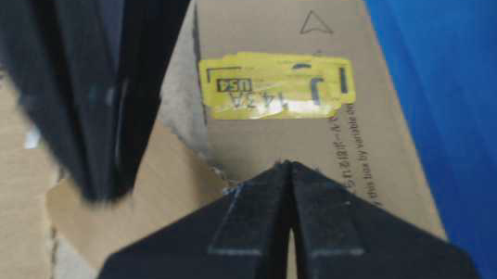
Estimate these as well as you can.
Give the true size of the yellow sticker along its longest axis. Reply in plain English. It measures roughly 61 millimeters.
